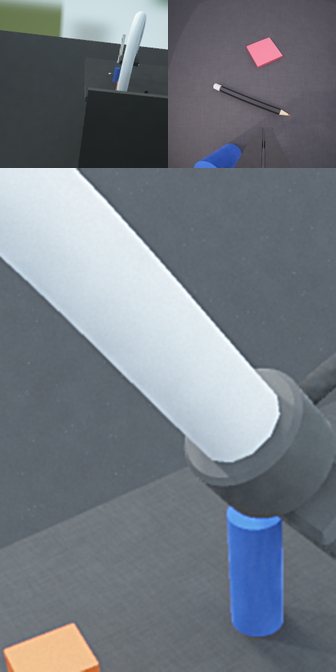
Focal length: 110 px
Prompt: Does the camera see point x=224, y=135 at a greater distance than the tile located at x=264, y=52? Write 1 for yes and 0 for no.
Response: 0

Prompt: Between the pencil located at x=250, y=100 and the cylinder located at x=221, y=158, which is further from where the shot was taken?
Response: The pencil.

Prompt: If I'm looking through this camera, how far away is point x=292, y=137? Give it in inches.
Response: 6.0 inches.

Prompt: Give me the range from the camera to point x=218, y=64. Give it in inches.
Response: 8.2 inches.

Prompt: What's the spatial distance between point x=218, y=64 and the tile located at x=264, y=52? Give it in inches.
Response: 3.7 inches.

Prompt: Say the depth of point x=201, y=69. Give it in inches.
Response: 8.2 inches.

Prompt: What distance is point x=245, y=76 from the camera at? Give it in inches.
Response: 7.6 inches.

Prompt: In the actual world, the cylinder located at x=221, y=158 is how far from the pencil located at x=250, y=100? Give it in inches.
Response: 3.8 inches.

